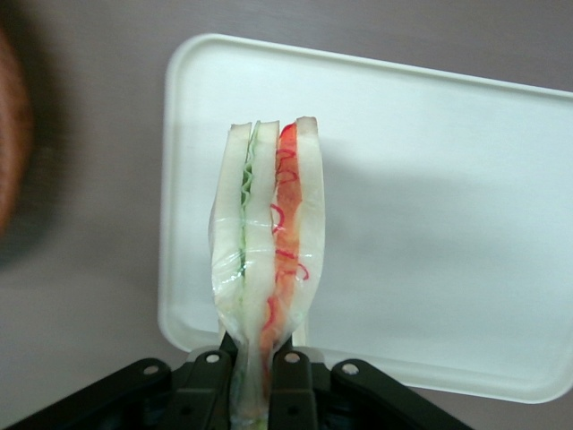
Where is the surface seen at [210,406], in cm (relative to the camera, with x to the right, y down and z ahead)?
(-2.0, 4.7, 8.7)

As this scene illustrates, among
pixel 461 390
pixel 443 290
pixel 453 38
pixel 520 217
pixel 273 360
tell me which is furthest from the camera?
pixel 461 390

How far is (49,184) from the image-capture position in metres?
0.282

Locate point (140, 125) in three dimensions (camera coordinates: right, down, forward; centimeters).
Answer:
(-11.4, -7.2, 26.5)

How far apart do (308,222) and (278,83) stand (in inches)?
6.27

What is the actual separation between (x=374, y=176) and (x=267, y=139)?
14.5 centimetres

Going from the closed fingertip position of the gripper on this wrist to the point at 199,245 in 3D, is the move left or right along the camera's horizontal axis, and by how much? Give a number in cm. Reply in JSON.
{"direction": "left", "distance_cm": 6.4}

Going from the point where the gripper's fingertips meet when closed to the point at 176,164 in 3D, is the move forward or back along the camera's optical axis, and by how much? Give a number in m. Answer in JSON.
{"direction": "forward", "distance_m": 0.109}

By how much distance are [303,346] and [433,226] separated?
190mm

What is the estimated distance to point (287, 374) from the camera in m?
0.107

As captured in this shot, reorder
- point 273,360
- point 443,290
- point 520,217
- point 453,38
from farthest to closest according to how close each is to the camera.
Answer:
point 443,290, point 520,217, point 453,38, point 273,360

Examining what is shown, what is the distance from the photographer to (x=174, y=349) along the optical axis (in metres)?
0.334

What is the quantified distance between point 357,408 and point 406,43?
232mm

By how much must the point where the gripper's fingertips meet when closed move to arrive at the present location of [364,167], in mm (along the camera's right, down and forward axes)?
(71, -93, 104)

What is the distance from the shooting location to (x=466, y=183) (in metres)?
0.267

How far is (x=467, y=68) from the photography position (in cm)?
24.2

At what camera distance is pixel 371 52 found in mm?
242

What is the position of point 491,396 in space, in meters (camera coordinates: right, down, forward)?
(0.192, 0.167, 0.327)

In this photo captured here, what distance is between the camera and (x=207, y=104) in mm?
257

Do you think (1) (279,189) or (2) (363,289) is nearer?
(1) (279,189)

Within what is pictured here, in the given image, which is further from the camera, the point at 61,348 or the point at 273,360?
the point at 61,348

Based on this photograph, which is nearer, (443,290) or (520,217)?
(520,217)

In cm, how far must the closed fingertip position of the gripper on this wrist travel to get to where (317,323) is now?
16.1

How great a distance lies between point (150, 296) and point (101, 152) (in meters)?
0.131

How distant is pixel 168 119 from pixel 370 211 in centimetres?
17.2

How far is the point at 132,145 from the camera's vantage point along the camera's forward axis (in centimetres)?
27.0

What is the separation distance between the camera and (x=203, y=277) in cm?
30.4
